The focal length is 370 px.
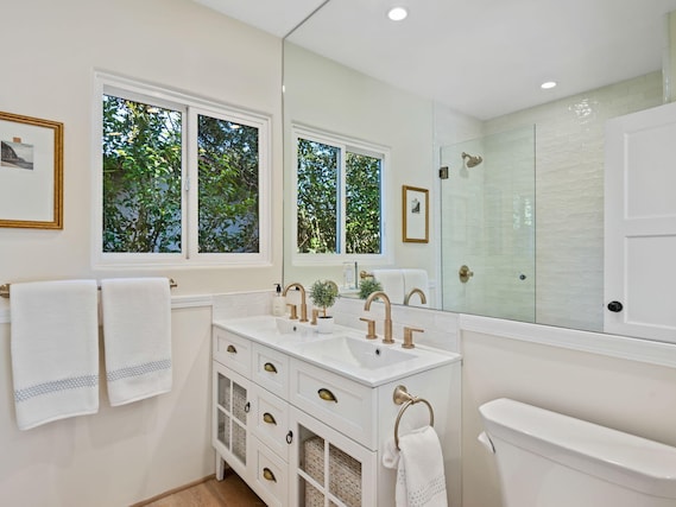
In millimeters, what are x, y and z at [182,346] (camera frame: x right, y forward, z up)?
(-832, 1916, -494)

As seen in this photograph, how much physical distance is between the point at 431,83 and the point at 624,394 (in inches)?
56.0

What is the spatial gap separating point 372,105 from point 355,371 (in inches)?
58.0

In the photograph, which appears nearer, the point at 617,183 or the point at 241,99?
the point at 617,183

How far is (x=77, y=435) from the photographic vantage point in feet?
5.28

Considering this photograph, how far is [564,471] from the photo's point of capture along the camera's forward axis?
99cm

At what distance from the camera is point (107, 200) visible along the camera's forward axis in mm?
1758

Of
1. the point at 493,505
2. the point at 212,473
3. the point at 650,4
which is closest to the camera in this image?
the point at 650,4

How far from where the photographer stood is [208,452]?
79.0 inches

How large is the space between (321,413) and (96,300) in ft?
3.61

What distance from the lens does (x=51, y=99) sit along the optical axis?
156 cm

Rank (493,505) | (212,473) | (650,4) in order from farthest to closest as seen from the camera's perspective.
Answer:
(212,473) → (493,505) → (650,4)

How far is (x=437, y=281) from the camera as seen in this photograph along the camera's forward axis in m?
1.64

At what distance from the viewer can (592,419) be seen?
1143 mm

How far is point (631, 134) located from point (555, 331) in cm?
63

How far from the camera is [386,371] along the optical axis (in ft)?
3.99

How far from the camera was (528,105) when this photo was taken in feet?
4.47

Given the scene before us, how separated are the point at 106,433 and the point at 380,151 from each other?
6.38 ft

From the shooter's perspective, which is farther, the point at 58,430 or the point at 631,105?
the point at 58,430

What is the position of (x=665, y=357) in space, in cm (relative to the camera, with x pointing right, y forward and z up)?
(88, 102, -28)

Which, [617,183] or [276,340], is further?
[276,340]

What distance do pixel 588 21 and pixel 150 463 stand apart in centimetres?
260

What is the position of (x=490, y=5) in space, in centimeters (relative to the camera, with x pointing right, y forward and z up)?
(60, 148, 99)
